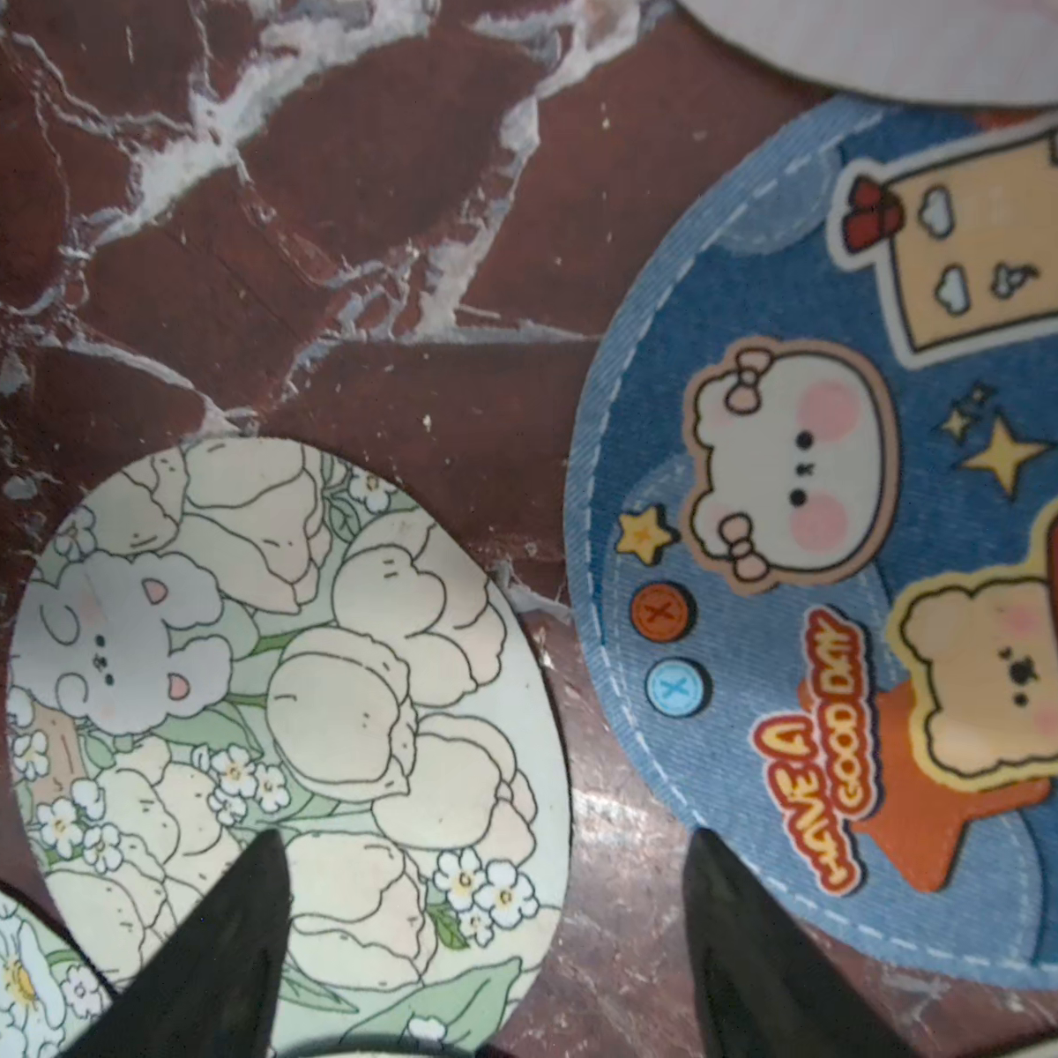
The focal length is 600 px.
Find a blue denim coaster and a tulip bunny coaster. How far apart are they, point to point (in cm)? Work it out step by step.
Blue denim coaster: at (978, 548), depth ≈ 12.4 cm
Tulip bunny coaster: at (291, 696), depth ≈ 16.6 cm
Gap across the image ≈ 16.2 cm
Depth gap = 16.6 - 12.4 = 4.2 cm
Distance = sqrt(gap across the image^2 + depth gap^2) = sqrt(16.2^2 + 4.2^2) = 16.7 cm
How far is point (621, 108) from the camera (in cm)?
13.3
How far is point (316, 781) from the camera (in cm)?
16.7
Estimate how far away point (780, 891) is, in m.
0.14
